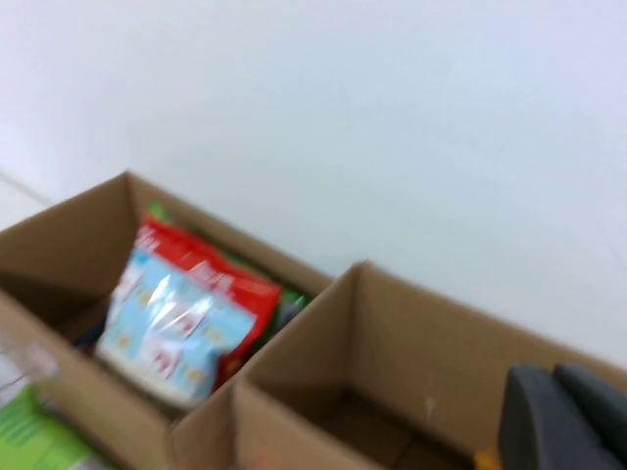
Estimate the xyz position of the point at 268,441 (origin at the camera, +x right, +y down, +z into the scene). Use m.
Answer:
(-0.030, 0.136, 0.421)

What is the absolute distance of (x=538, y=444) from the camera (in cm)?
8.6

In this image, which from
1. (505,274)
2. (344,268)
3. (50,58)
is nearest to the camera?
(505,274)

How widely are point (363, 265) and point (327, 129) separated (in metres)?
0.12

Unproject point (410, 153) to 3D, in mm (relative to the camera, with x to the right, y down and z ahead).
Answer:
(76, -73, 456)

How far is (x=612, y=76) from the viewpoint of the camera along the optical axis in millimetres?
342

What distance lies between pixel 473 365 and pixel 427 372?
0.05 m

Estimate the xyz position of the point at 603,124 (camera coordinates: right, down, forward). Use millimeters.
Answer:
(176, -74, 360)

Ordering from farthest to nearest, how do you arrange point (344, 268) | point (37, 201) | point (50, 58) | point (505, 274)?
point (37, 201) > point (50, 58) > point (344, 268) > point (505, 274)

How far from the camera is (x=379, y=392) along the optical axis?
0.60 metres

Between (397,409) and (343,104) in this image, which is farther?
(397,409)

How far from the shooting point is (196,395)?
481 millimetres

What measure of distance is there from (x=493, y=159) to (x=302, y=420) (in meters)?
0.30

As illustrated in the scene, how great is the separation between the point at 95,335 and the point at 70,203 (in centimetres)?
15.0

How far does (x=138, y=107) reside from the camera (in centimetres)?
64.1

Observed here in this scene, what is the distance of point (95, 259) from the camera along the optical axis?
0.69 metres

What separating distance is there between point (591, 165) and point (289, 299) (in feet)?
0.91

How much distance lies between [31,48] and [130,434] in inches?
18.91

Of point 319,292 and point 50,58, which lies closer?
point 319,292

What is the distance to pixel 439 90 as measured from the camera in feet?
1.36

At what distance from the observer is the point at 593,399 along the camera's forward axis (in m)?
0.10

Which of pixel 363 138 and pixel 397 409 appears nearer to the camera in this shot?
pixel 363 138

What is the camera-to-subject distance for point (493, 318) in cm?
47.0
